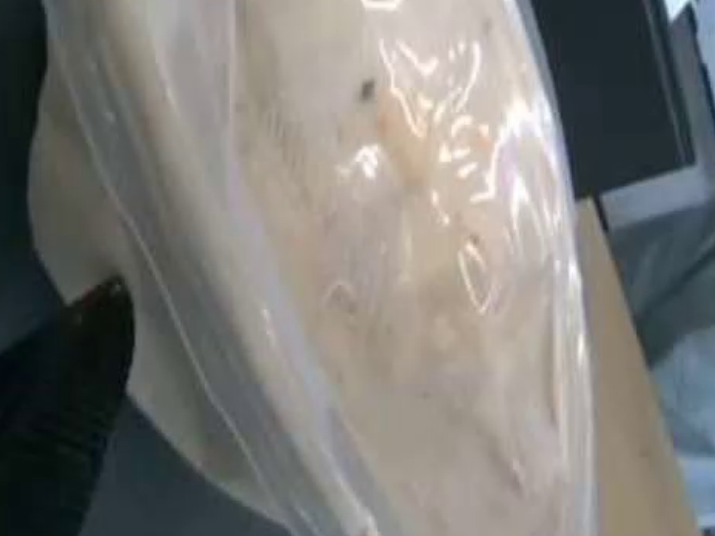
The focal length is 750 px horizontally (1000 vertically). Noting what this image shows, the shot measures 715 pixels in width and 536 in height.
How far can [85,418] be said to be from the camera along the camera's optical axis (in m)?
0.10

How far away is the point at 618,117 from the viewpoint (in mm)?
453

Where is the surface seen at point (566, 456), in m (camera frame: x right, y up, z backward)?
(0.058, -0.039, -0.207)

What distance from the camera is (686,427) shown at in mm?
1084

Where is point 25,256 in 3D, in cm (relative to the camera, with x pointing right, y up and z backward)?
(-5.8, 0.2, -13.1)

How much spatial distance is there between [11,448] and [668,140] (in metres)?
0.45

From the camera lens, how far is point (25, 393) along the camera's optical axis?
0.292 feet

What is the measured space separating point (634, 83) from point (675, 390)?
75.3cm

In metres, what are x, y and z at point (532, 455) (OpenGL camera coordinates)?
(0.047, -0.037, -0.201)

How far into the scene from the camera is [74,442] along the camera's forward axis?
0.328 ft

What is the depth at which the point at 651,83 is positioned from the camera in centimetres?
43.1

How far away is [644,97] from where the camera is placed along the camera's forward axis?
1.436ft

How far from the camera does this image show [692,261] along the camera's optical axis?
118.7cm

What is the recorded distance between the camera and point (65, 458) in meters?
0.10
